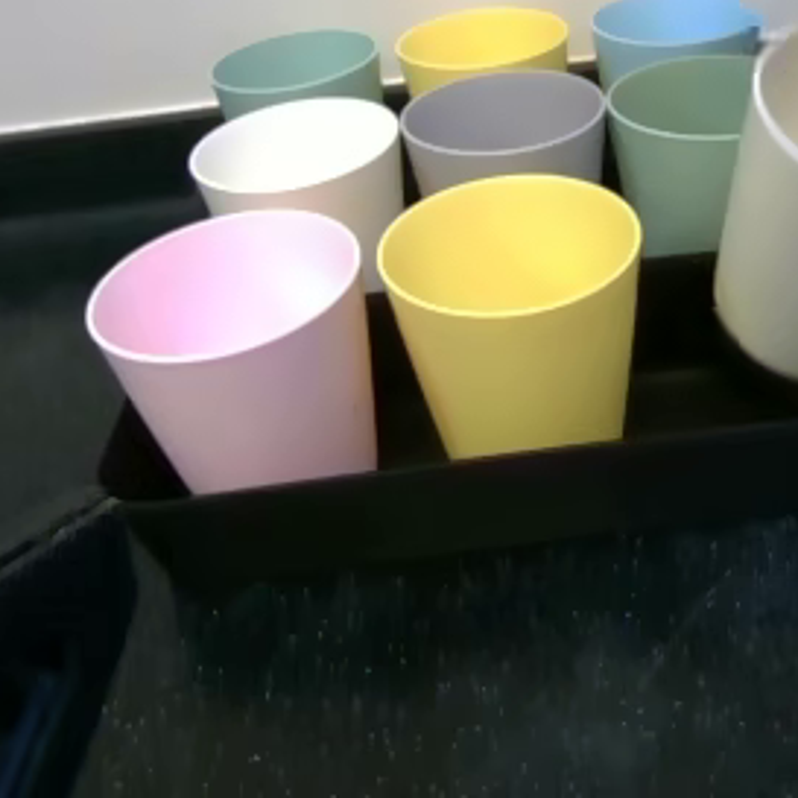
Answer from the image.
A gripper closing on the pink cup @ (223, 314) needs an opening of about 6 centimeters.
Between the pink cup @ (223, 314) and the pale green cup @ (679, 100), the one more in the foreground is the pink cup.
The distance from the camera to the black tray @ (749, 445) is 26 centimeters.
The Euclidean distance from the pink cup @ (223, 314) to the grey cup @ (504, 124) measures 14 centimeters.
